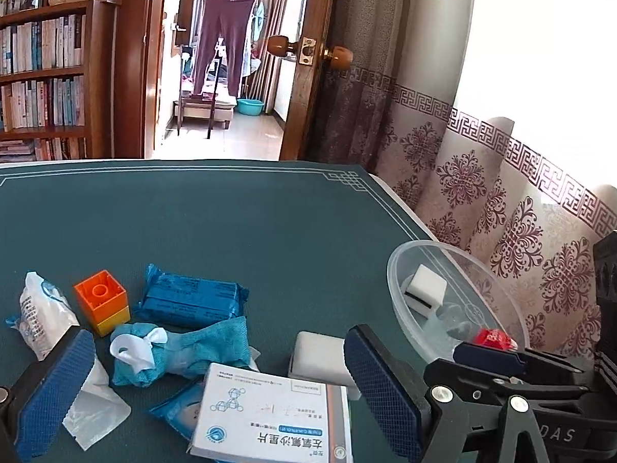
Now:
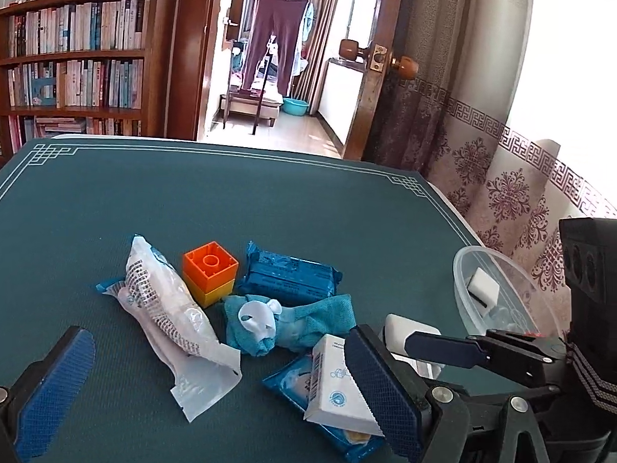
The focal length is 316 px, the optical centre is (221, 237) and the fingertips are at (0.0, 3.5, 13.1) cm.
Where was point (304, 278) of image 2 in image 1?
[202, 300]
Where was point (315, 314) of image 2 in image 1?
[203, 340]
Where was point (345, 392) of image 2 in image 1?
[226, 427]
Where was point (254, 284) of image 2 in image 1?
[149, 310]
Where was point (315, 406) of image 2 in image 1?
[193, 441]
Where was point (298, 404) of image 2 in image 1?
[186, 436]
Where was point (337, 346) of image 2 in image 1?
[223, 376]
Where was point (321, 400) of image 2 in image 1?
[196, 436]
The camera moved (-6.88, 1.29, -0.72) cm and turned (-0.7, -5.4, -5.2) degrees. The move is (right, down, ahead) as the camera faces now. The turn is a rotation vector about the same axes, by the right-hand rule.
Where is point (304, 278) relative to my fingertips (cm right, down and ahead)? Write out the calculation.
Match in image 1: (202, 300)
Lens distortion: small
Corrected for the turn = (202, 300) rotated by (0.7, 5.4, 5.2) degrees = (226, 295)
Shift in x = 226 - 304 = -78 px
Pixels from centre = 226 - 221 = 5 px
Depth = (focal length * move right - pixels from centre * move ahead) / shift = (316 * (-6.88) - 5 * (-0.72)) / (-78) = (-2174.08 - (-3.6)) / (-78) = -2170.48 / (-78) = 27.8 cm
Right of the camera: about 7.5 cm
Down from the camera: about 3.7 cm
Offset = (right, down, depth) - fingertips = (7.5, 3.7, 27.8) - (0.0, 3.5, 13.1) = (7.5, 0.2, 14.7) cm
Would the fingertips close on that exact spot? no
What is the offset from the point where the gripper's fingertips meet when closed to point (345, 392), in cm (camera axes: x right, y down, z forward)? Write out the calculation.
Match in image 1: (226, 427)
Lens distortion: too large to triangulate
Estimated depth: about 16.8 cm
Right of the camera: about 7.7 cm
Down from the camera: about 9.6 cm
Offset = (right, down, depth) - fingertips = (7.7, 9.6, 16.8) - (0.0, 3.5, 13.1) = (7.7, 6.1, 3.7) cm
Would the fingertips close on that exact spot? no
